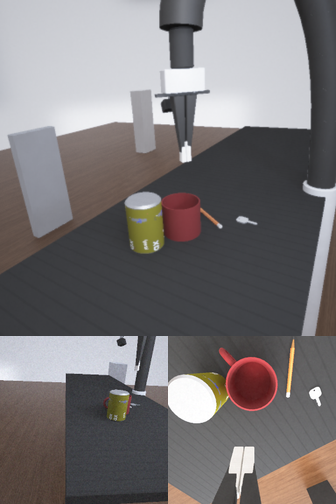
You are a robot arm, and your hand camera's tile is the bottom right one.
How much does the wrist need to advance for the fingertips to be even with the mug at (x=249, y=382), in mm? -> 180 millimetres
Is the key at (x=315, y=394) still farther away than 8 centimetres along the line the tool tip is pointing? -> Yes
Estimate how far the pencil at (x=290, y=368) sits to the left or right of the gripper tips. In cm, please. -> Right: 8.7 centimetres
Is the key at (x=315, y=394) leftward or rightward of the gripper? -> Right
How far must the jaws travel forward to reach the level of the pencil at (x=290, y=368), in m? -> 0.176 metres
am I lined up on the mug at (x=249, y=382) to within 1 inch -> No
